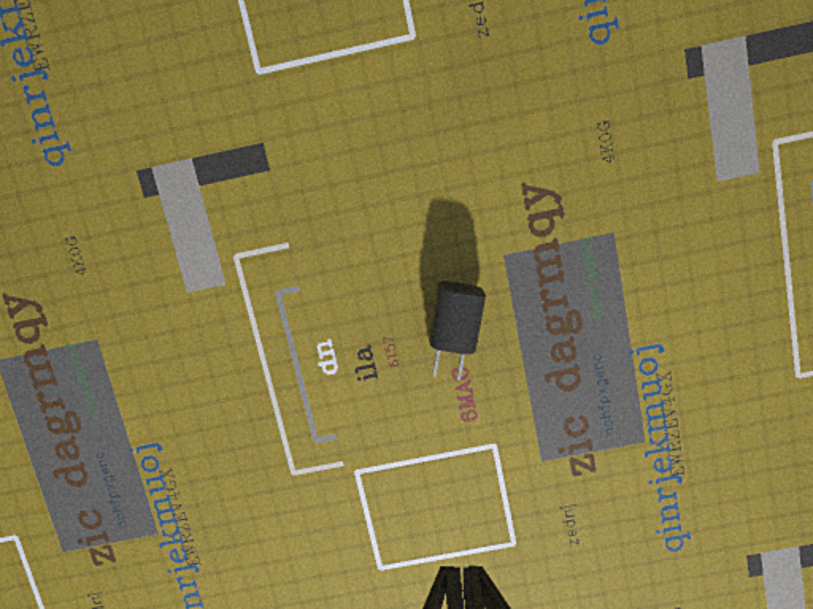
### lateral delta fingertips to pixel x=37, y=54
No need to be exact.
198mm to the left

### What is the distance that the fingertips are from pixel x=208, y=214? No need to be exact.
about 241mm

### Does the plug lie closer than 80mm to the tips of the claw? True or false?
false

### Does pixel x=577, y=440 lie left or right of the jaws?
right

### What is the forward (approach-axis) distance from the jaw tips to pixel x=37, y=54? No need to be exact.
about 204mm

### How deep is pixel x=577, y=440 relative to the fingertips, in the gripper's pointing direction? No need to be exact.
about 192mm

